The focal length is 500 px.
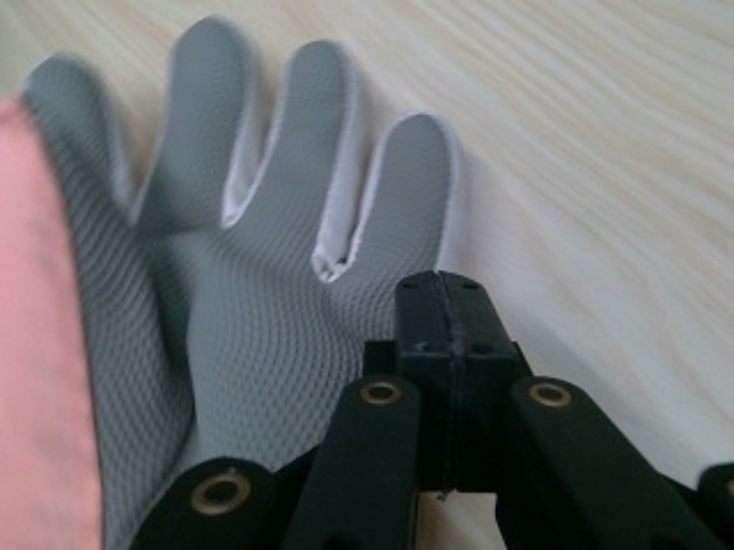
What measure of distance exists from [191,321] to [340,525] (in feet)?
0.240

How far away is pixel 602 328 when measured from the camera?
127 mm

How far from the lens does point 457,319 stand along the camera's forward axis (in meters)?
0.087

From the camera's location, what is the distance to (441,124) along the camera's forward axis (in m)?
0.137

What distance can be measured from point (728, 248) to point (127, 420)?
0.151m

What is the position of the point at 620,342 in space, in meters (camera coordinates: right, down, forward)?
(0.065, 0.017, 0.125)

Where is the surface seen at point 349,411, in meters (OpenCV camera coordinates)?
(-0.002, 0.018, 0.068)

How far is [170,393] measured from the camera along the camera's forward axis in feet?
0.356

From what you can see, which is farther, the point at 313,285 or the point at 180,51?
the point at 180,51

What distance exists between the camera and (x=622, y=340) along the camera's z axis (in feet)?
0.412

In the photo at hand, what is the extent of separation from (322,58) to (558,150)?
0.078m

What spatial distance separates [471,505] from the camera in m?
0.105

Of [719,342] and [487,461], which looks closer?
[487,461]

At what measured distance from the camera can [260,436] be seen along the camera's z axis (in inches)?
3.59

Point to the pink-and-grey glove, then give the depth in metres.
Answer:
[244, 264], 0.118 metres

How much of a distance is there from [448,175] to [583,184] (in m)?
0.043

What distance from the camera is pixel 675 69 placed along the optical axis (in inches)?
5.83

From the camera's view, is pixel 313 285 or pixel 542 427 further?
pixel 313 285
